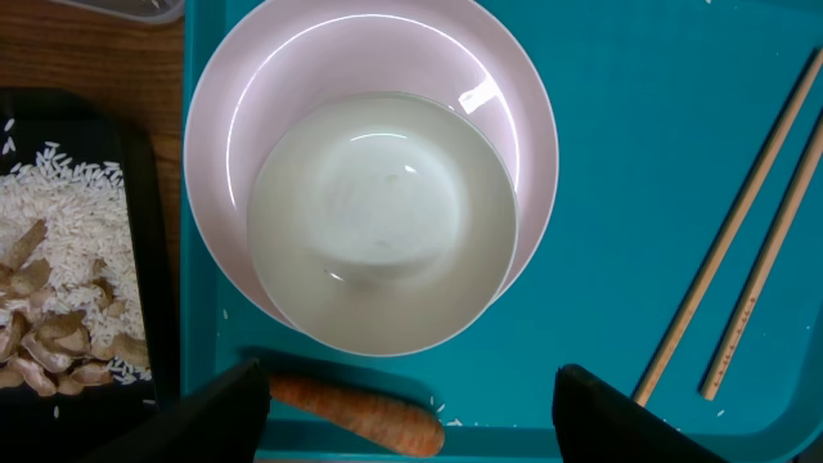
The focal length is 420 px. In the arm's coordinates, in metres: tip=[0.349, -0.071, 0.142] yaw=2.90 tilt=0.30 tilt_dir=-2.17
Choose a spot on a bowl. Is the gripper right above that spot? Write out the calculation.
Bowl: at (381, 214)
Going straight down, the gripper lands at: (382, 248)
Error right in the picture: about -0.001 m
Error up in the picture: about 0.019 m
Picture right, in the arm's axes = (cos(yaw), sin(yaw)) = (cos(2.90), sin(2.90)) = (-0.971, 0.239)
Picture up, in the arm's axes = (-sin(yaw), cos(yaw)) = (-0.239, -0.971)
Move = error right * picture right + error up * picture up = -0.001 * (-0.971, 0.239) + 0.019 * (-0.239, -0.971) = (-0.004, -0.019) m
New position = tip + move = (0.349, -0.071) + (-0.004, -0.019) = (0.345, -0.090) m
Length of the move = sqrt((-0.004)^2 + (-0.019)^2) = 0.019 m
Lined up (within 0.02 m)? 0.019 < 0.02, so yes
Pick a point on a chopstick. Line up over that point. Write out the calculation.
Chopstick: at (752, 185)
Going straight down, the gripper lands at: (382, 248)
Error right in the picture: about 0.227 m
Error up in the picture: about 0.037 m
Picture right, in the arm's axes = (cos(yaw), sin(yaw)) = (cos(2.90), sin(2.90)) = (-0.971, 0.239)
Picture up, in the arm's axes = (-sin(yaw), cos(yaw)) = (-0.239, -0.971)
Move = error right * picture right + error up * picture up = 0.227 * (-0.971, 0.239) + 0.037 * (-0.239, -0.971) = (-0.229, 0.018) m
New position = tip + move = (0.349, -0.071) + (-0.229, 0.018) = (0.120, -0.053) m
Length of the move = sqrt((-0.229)^2 + 0.018^2) = 0.230 m
Lined up before the move (within 0.02 m)? 0.230 >= 0.02, so no
